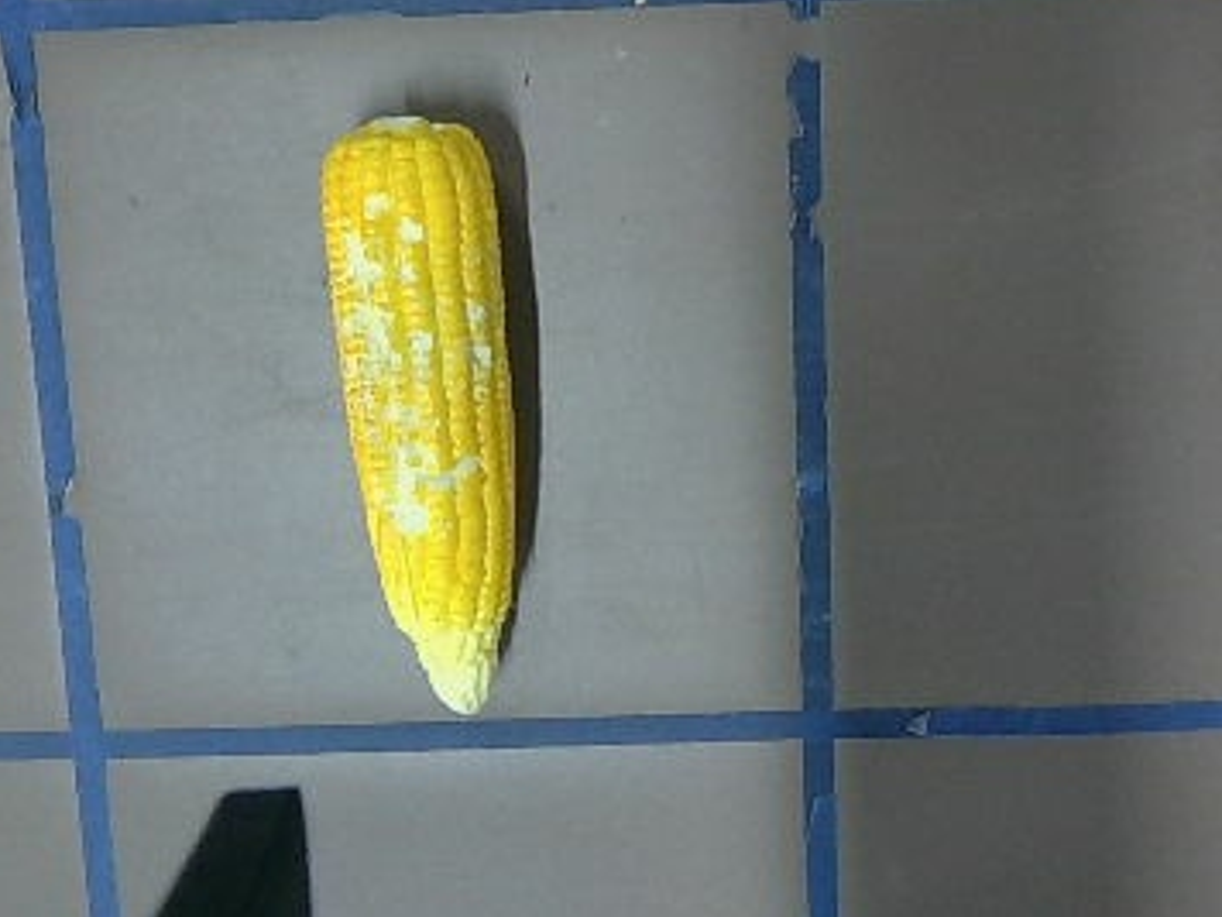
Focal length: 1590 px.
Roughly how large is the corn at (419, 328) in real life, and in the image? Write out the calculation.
Real span ≈ 18.5 cm
Edge pixels: (400, 116), (453, 708)
Apparent span = √((453 − 400)² + (708 − 116)²) = 594 px
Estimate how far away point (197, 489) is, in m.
0.51
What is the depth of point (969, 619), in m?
0.51
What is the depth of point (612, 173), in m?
0.49
